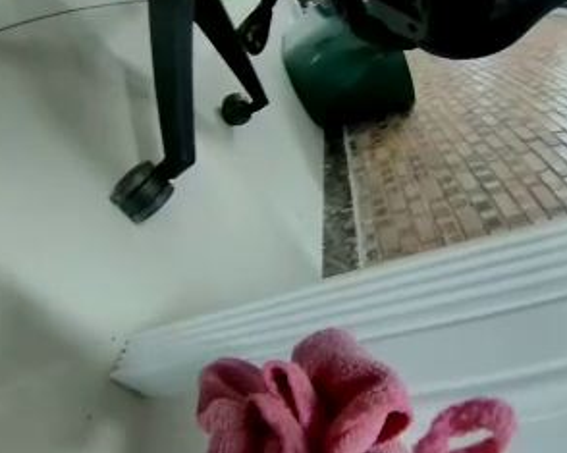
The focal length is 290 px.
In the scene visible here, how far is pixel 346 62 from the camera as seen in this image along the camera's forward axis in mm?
1337

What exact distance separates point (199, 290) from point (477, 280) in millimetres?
343

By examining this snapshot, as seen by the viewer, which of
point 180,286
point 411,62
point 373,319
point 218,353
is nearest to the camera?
point 373,319

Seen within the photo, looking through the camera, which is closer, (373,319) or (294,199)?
(373,319)

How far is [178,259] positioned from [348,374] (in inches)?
13.01

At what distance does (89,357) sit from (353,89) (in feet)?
4.969

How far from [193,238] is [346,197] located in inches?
31.82

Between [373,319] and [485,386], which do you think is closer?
[485,386]

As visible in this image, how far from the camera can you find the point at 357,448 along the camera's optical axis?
6.3 cm

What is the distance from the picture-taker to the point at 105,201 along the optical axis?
31.2 centimetres

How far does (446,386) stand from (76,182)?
14.41 inches

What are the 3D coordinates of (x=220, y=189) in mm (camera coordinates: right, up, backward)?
(-113, 68, -537)

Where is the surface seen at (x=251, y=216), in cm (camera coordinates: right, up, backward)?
(-6.4, 2.0, -60.1)

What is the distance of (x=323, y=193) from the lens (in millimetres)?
1225

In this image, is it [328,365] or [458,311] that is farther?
[458,311]

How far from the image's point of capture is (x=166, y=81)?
12.39 inches

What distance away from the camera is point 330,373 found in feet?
0.297

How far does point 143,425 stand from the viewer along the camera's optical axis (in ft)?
0.749

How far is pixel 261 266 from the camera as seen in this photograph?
0.562 meters

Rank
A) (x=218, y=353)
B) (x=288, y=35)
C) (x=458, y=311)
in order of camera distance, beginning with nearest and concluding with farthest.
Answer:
(x=458, y=311)
(x=218, y=353)
(x=288, y=35)

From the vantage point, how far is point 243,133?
2.373 feet

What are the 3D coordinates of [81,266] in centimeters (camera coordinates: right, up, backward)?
(-19.8, -3.0, -25.7)

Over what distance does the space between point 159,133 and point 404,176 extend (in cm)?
88.0
